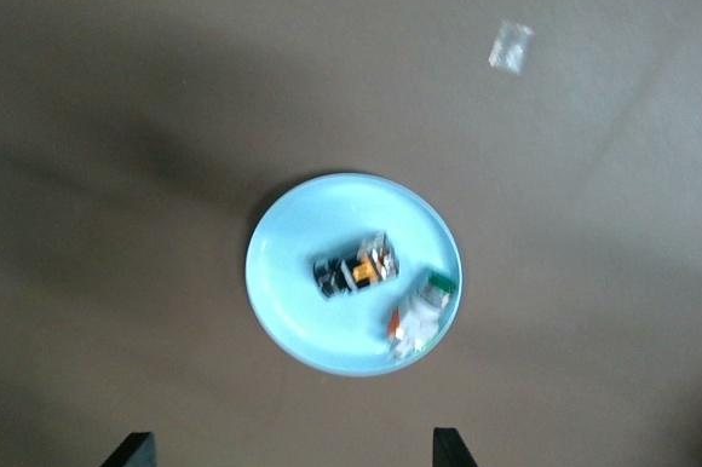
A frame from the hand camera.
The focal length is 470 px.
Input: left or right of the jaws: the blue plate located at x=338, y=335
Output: Right
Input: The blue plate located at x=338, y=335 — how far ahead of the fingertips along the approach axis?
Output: Approx. 27.2 cm
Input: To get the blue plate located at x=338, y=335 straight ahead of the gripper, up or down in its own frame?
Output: Down
